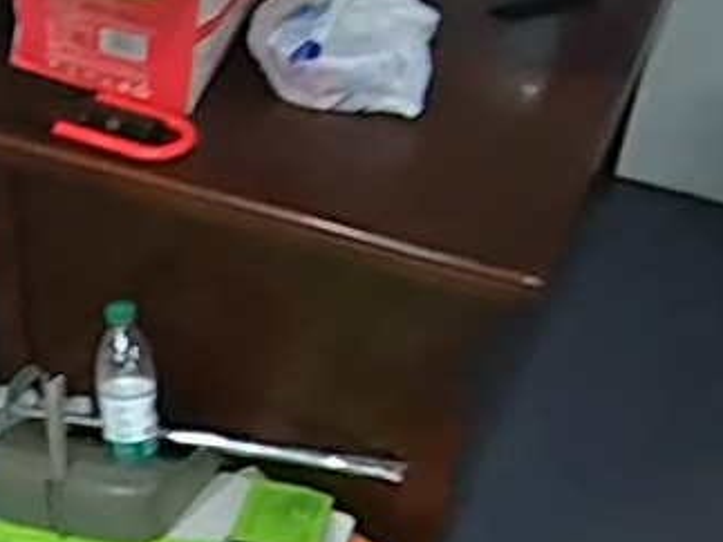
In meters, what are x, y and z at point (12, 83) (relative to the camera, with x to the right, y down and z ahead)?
(-0.412, -0.223, 1.450)

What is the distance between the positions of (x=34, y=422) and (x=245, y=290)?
28.7 centimetres

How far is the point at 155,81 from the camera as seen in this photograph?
134.8 centimetres

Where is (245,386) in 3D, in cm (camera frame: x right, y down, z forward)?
(-14.6, 14.3, 155.8)

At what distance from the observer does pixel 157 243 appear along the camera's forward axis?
1421 millimetres

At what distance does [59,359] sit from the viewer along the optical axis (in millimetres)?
1542

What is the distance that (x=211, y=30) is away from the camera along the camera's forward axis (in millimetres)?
1325

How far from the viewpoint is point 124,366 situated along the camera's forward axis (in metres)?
1.406

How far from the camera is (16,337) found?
1.540m

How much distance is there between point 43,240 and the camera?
144.2 cm

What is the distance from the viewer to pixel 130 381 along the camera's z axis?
4.644 feet

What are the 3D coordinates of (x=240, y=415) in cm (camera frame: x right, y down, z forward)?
(-15.2, 18.1, 157.1)

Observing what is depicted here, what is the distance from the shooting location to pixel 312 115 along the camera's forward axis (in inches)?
57.20
